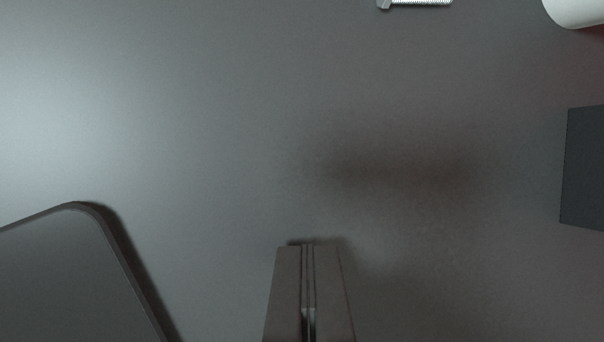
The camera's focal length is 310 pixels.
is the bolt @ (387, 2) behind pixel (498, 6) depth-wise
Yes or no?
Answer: no
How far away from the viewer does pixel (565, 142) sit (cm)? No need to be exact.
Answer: 18
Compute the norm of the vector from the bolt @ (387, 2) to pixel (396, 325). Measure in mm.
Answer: 146
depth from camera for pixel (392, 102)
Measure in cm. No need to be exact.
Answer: 14
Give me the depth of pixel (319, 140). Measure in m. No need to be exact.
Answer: 0.13
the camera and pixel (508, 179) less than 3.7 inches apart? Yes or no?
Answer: no
